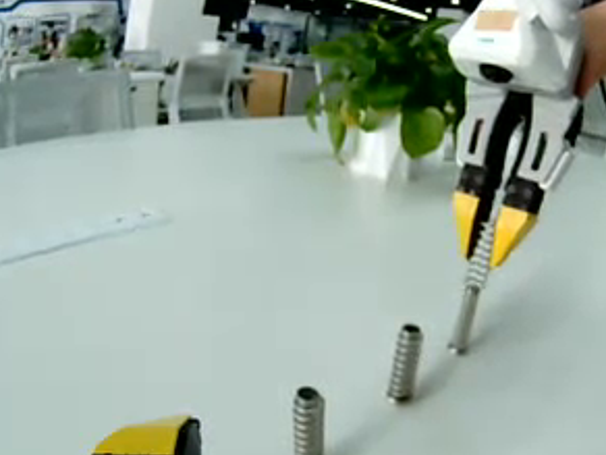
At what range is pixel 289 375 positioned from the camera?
0.303 m

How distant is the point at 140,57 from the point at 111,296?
13.567ft

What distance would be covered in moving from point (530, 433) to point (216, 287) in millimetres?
295

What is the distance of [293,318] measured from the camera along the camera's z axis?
0.370m

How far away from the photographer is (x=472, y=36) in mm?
226

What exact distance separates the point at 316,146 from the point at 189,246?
578 mm

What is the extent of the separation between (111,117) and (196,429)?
1125 millimetres

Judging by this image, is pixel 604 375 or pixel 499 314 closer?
pixel 604 375

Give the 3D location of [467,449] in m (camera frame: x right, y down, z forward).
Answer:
(0.096, 0.140, 0.236)

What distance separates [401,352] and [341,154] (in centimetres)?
60.7

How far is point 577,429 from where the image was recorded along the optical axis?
24.0cm

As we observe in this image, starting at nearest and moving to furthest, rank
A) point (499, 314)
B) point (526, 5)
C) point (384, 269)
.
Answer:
point (526, 5)
point (499, 314)
point (384, 269)

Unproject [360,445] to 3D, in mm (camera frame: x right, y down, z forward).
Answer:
(28, 132, 244)

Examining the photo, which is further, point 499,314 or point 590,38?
point 499,314

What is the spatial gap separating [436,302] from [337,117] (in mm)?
472

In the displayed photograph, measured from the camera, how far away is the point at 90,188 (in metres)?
0.643

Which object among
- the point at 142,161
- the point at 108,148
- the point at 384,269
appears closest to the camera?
the point at 384,269

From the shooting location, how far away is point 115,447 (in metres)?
0.091

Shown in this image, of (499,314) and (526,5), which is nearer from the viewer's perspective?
(526,5)

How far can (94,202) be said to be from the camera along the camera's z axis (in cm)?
58.9

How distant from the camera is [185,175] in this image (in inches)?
28.46

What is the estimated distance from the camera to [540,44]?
0.207 m

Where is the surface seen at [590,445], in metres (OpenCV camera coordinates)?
(0.184, 0.151, 0.223)
